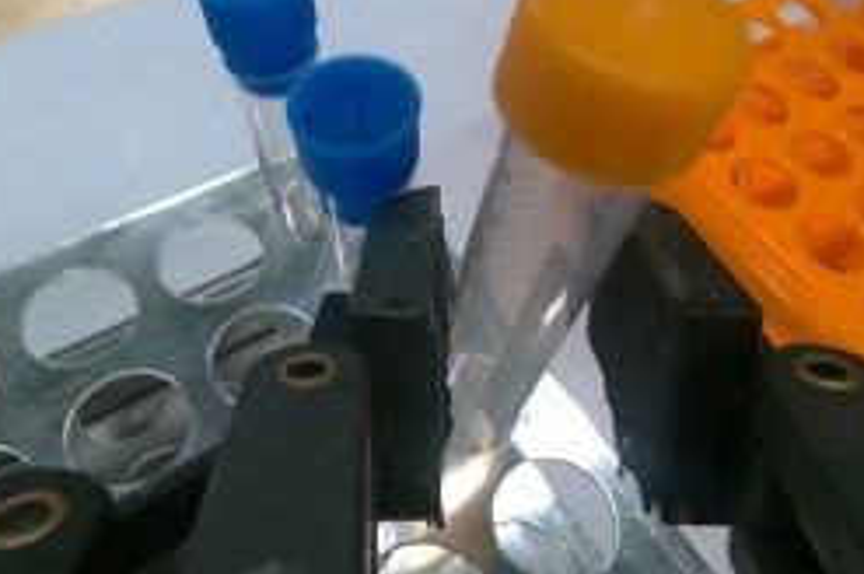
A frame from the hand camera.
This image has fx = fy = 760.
Question: In standard image pixel coordinates, would the check x(the orange-capped tube) > x(the blue cap located at (355, 99)) pass?
Options: no | yes
Answer: yes

Question: Suppose the orange-capped tube leans over sideways onto the blue cap located at (355, 99). Which side of the orange-capped tube should be propped, left or right, camera's view?
Options: right | left
Answer: left

Question: Rebuilding this photo as paper cutout layers, should the blue cap located at (355, 99) be placed in front of the orange-capped tube?
Options: no | yes
Answer: no

